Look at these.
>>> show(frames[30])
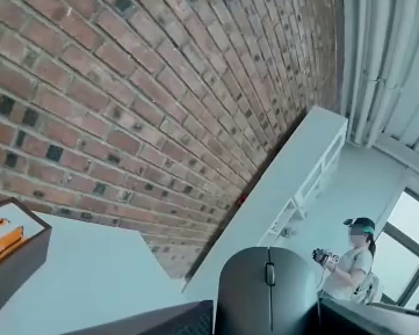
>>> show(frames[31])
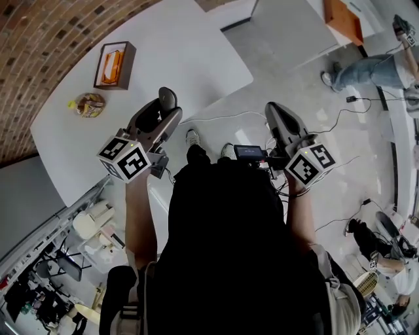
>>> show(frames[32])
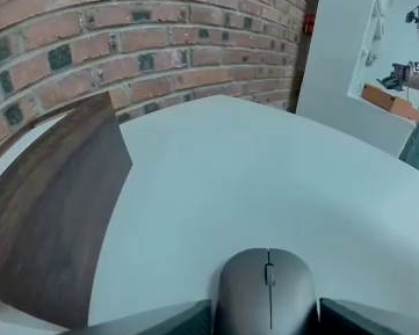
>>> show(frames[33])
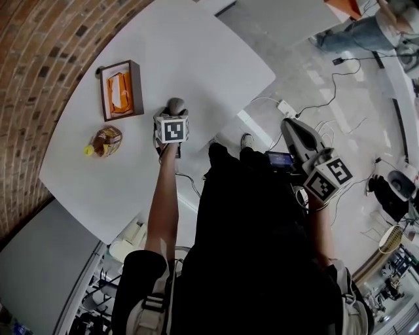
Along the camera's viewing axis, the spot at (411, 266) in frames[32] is 3 in out.
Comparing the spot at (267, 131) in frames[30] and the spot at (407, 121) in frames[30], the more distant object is the spot at (407, 121) in frames[30].
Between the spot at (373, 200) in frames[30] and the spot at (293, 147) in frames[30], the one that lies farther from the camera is the spot at (373, 200) in frames[30].
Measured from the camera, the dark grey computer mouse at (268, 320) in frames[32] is 2 in away.
